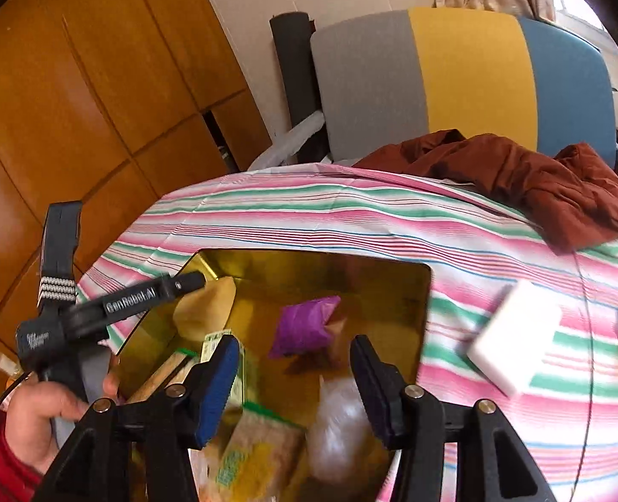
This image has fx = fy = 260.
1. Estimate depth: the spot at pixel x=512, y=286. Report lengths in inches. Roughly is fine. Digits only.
8
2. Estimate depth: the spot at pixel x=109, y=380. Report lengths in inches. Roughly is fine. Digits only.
5
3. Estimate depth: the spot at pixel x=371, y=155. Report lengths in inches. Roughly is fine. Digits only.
25
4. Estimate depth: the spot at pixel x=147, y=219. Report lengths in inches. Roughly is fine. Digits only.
25
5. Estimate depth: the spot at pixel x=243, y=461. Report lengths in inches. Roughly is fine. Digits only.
5
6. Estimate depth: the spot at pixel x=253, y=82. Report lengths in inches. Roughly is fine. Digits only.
46
